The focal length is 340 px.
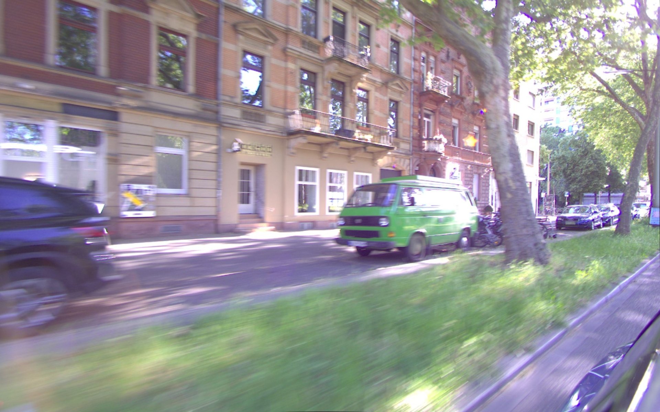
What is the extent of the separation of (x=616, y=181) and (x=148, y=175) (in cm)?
8090

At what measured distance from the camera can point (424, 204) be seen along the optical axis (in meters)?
8.15

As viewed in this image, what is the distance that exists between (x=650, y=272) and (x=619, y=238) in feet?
15.0

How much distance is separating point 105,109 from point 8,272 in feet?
29.3

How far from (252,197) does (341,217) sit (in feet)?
25.7

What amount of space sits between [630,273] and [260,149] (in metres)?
12.2

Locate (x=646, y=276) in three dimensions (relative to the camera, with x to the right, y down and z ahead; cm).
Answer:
(692, 154, 735)

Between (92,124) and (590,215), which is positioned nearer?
(92,124)

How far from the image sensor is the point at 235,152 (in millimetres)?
13683

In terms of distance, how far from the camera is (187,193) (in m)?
12.4

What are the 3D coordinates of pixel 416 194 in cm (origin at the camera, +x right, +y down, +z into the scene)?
(207, -16, 780)

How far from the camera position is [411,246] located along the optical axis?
777 centimetres

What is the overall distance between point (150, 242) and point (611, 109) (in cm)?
4168

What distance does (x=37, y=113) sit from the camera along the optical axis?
9703mm

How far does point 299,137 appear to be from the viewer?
14629mm

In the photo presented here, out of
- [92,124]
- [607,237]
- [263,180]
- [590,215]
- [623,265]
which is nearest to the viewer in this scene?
[623,265]

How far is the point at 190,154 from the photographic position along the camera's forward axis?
40.8 feet

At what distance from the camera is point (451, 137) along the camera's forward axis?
2457cm

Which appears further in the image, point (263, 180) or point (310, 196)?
point (310, 196)

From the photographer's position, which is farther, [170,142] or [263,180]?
[263,180]

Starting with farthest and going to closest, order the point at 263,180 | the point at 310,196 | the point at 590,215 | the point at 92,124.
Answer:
the point at 590,215 > the point at 310,196 > the point at 263,180 > the point at 92,124

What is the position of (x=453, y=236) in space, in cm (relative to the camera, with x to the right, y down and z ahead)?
(342, 89, 910)

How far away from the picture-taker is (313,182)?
1624 cm
